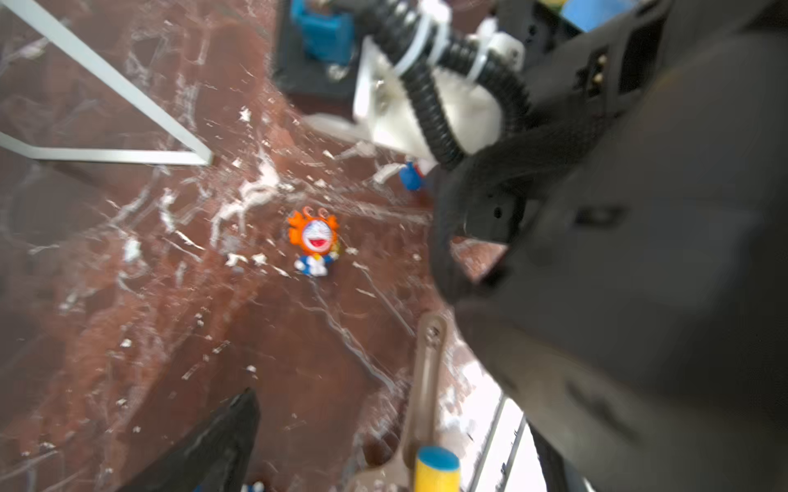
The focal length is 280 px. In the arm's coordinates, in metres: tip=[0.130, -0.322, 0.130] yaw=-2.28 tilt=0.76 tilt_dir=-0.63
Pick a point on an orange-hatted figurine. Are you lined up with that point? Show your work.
Orange-hatted figurine: at (313, 231)
Spot straight below the gripper: (402, 364)
Error right in the picture ≈ -0.066 m
Error up in the picture ≈ 0.092 m
Picture right, in the arm's axes = (cos(yaw), sin(yaw)) = (cos(-2.28), sin(-2.28)) = (-0.651, -0.759)
Picture up, in the arm's axes = (-sin(yaw), cos(yaw)) = (0.759, -0.651)
Move = error right · picture right + error up · picture up = -0.066 · (-0.651, -0.759) + 0.092 · (0.759, -0.651) = (0.113, -0.010) m
New position = tip + move = (0.130, -0.322) + (0.113, -0.010) = (0.243, -0.332) m
Distance to move = √(0.113² + (-0.010)²) = 0.113 m
Lined up (within 0.02 m)? 0.113 ≥ 0.02, so no
